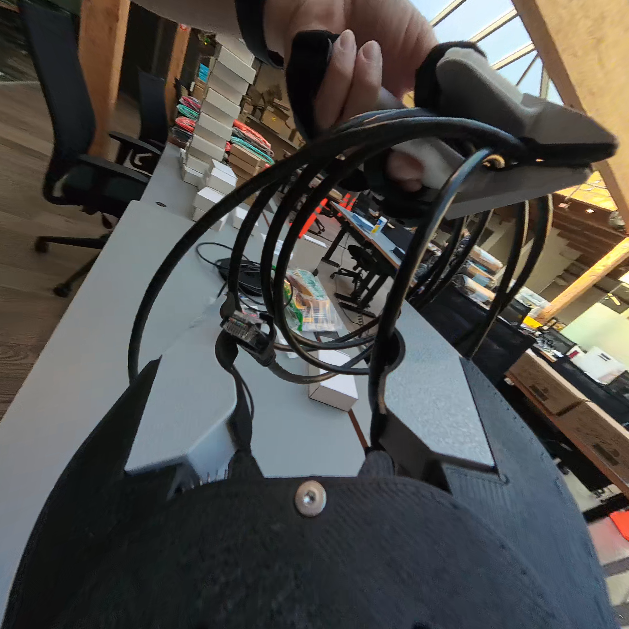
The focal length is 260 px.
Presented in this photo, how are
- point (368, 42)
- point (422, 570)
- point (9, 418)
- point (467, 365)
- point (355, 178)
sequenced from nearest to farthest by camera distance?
point (422, 570), point (467, 365), point (368, 42), point (355, 178), point (9, 418)

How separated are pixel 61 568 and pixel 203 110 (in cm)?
167.7

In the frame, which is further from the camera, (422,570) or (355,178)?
(355,178)

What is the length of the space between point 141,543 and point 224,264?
2.851ft

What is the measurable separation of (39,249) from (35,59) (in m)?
0.96

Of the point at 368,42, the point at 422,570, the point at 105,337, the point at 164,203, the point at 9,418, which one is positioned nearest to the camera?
the point at 422,570

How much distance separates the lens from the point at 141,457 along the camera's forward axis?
0.06 metres

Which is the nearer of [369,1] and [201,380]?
[201,380]

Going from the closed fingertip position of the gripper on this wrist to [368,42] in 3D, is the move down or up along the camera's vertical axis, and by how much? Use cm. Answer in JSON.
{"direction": "up", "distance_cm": 13.3}

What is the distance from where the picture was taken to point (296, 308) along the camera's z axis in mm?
846

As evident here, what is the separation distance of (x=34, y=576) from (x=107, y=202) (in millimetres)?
1569

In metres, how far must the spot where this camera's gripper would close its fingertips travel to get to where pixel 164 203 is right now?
1.14

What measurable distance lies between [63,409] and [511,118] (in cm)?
54.2

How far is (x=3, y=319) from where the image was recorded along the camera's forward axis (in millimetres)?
1115

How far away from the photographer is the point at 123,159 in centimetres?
151.5

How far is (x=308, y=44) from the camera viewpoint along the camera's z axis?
14.0 centimetres

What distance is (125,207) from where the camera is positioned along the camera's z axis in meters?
1.26

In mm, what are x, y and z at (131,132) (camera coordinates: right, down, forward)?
(-2769, -2754, 3993)

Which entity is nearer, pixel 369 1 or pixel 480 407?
pixel 480 407

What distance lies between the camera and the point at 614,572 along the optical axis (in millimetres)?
1526

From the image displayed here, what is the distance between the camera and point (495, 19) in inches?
178.03

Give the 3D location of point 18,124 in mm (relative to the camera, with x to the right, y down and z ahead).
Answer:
(-2738, -1758, 2444)

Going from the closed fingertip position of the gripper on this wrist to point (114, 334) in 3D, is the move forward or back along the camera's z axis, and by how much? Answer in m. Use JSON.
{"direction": "forward", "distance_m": 0.333}

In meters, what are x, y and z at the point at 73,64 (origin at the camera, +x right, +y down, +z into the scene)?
(-1.032, -1.070, 1.129)

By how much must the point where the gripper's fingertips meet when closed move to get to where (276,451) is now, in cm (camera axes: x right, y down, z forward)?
(-6.6, 26.0, 32.3)

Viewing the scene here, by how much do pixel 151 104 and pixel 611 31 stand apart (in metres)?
3.98

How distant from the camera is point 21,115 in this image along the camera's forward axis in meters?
2.60
